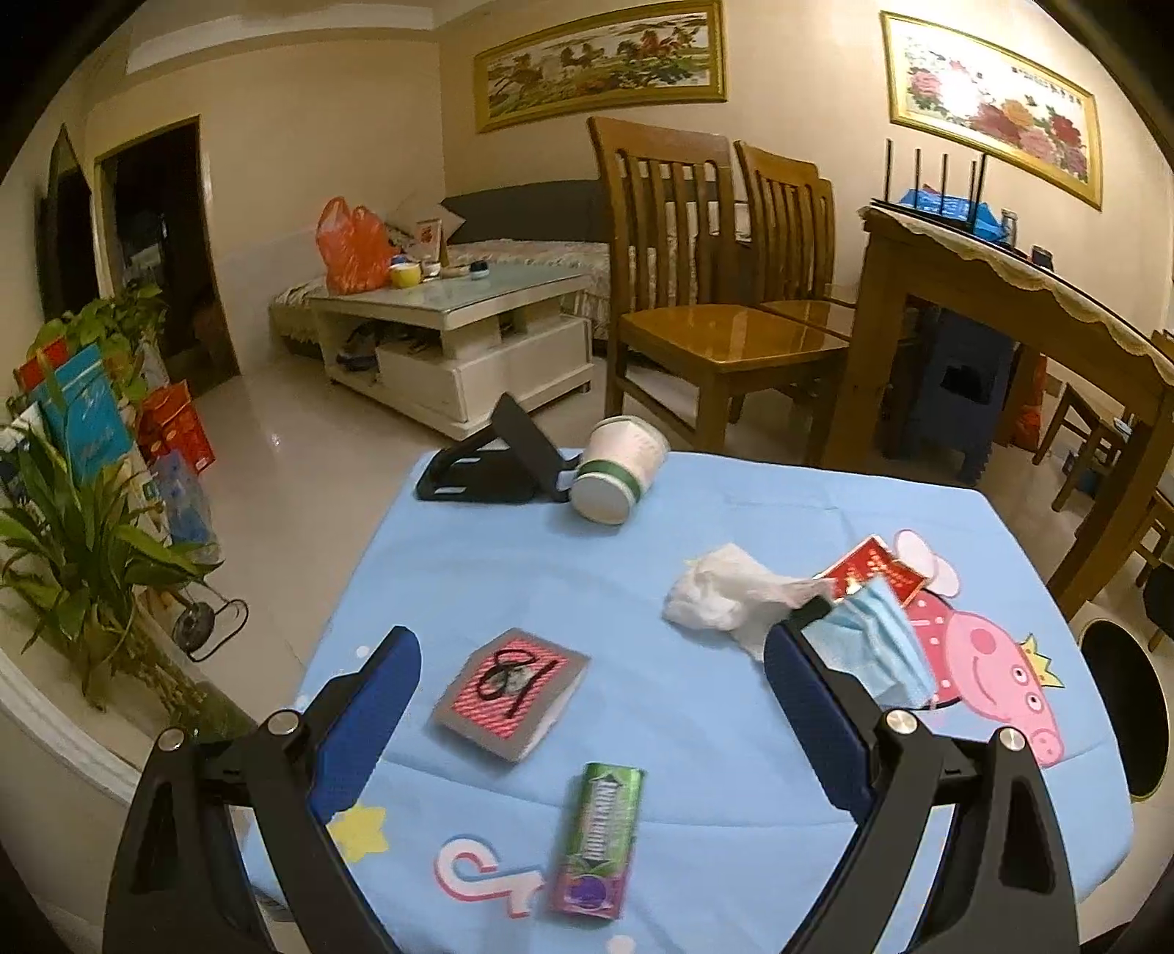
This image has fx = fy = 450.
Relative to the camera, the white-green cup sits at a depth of 358 mm.
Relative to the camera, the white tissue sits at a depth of 288 mm.
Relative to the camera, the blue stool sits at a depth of 1100 mm.
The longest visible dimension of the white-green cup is 95 mm.
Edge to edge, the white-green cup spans 61 mm.
